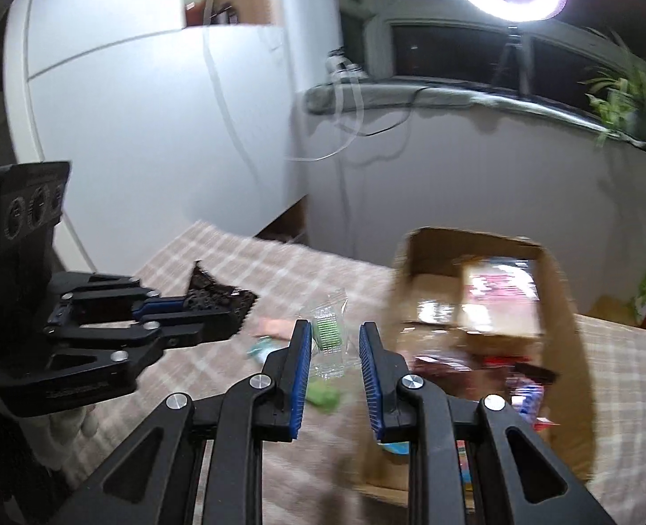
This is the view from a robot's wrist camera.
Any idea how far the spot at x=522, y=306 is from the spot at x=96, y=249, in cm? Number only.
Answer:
56.0
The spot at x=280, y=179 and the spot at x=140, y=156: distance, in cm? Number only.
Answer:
39.1
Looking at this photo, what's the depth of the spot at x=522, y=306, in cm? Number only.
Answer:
19.9
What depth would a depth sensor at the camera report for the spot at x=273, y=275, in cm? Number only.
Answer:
34.1
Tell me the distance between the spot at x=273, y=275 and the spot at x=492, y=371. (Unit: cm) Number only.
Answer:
26.6
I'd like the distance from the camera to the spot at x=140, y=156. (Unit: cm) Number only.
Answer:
35.6
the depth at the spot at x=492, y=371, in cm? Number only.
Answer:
17.6
